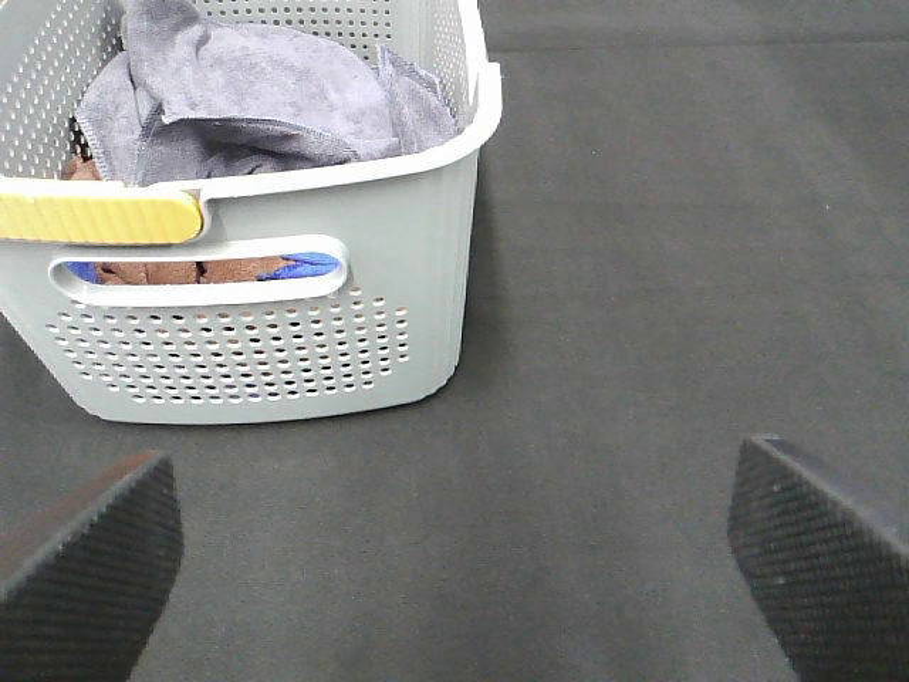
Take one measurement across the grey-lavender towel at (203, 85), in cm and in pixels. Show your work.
Actual size ≈ 22.4 cm
Opposite edges: (84, 98), (414, 64)
Size in the image = √((414 − 84)² + (98 − 64)²) = 332 px
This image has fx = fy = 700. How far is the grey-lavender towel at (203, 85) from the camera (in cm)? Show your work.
Distance = focal length × actual size / size in the image = 700 × 22.4 / 332 = 47.2 cm
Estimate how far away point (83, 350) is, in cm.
34.4
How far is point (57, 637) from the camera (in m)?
0.09
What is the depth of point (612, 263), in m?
0.50
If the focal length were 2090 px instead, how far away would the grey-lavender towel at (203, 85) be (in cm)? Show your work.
Distance = focal length × actual size / size in the image = 2090 × 22.4 / 332 = 141.0 cm
